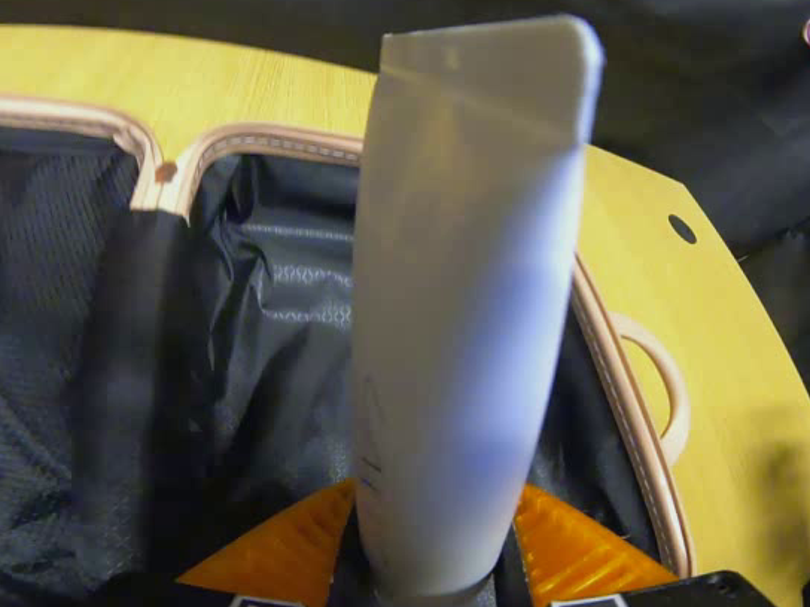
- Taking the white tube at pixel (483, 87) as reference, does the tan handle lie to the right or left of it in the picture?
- Right.
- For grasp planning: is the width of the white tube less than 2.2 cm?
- No.
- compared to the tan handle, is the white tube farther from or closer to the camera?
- Closer.
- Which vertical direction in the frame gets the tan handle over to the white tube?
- Up.
